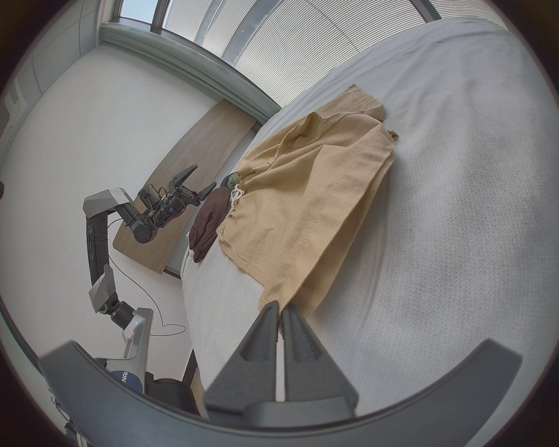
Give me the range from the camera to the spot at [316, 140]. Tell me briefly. It's roughly 212 millimetres from the lens.
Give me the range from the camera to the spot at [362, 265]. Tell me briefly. It's roughly 101 millimetres from the lens.
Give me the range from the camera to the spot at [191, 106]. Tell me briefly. It's roughly 1000 millimetres from the lens.
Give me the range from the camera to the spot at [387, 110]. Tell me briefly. It's roughly 142 millimetres from the lens.
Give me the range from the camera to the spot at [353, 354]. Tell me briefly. It's roughly 70 millimetres from the lens.
